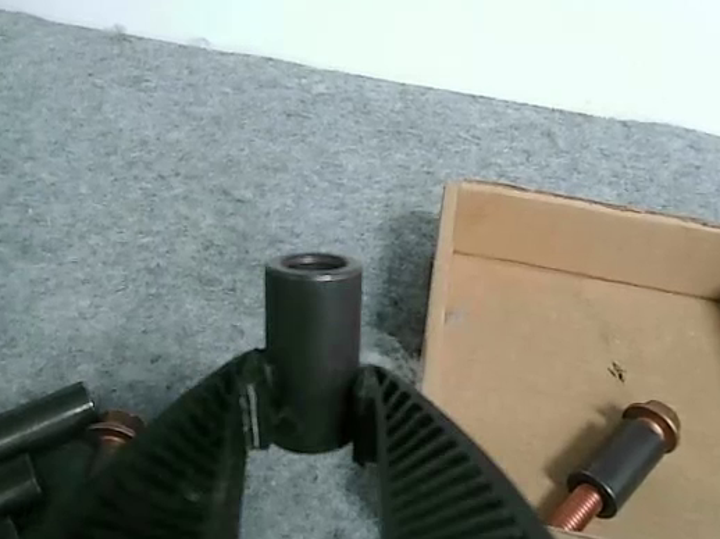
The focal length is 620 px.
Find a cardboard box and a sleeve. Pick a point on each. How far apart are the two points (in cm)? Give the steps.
Cardboard box: pixel (580, 220), depth ≈ 28.7 cm
Sleeve: pixel (312, 325), depth ≈ 11.8 cm
Offset in the image plane ≈ 11.8 cm
Depth offset = 28.7 - 11.8 = 16.9 cm
Straight-line distance = √(offset in the image plane² + depth offset²) = √(11.8² + 16.9²) = 20.6 cm
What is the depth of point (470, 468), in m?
0.092
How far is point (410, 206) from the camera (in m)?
0.339
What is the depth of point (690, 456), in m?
0.236
